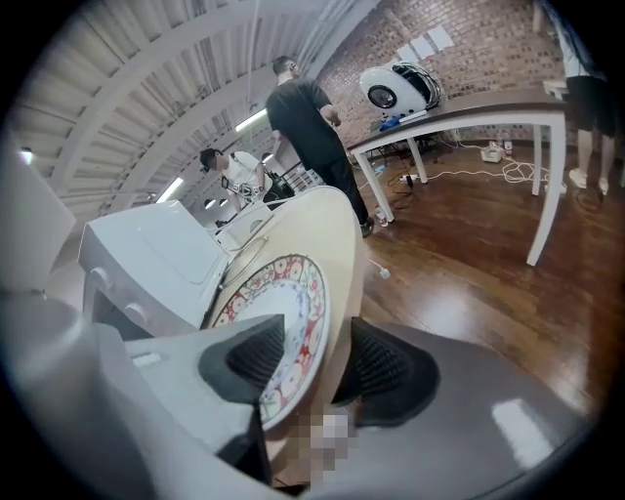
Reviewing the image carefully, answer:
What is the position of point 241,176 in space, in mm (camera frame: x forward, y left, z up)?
(1313, 759, 722)

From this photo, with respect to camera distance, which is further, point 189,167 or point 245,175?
point 189,167

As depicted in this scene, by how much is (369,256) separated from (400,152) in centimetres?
232.5

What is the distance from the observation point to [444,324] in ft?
1.68

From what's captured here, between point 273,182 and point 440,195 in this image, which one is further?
point 273,182

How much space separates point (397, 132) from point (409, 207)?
796 mm

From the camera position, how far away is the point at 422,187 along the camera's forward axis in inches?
49.39

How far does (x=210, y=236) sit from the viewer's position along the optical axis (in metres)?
0.40

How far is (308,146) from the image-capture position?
959 millimetres

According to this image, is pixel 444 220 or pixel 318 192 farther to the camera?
pixel 444 220

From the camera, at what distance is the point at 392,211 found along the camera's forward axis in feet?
4.35

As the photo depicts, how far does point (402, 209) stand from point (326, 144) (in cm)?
88.8

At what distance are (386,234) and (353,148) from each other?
0.72 m

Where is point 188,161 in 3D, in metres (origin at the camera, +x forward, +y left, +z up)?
(2.754, 3.281, 2.212)

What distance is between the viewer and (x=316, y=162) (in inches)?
40.22

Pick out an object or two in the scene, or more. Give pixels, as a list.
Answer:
- plate [301, 305]

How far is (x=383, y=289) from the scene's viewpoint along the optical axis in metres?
0.86

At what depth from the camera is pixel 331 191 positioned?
322 millimetres
